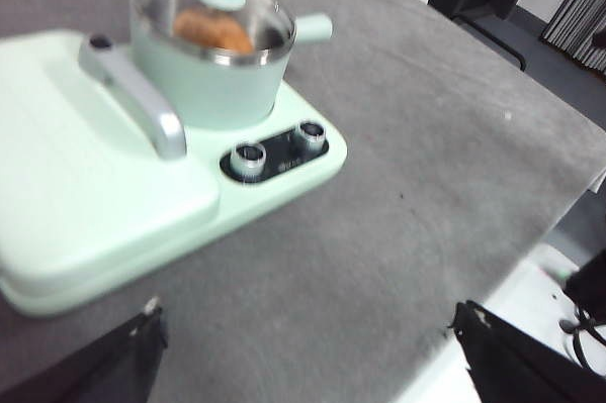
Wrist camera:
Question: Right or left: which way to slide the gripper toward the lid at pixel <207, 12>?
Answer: left

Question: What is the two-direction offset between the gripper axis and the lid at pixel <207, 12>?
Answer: 10 cm left; 9 cm up

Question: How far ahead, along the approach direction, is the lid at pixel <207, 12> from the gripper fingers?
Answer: 36 cm

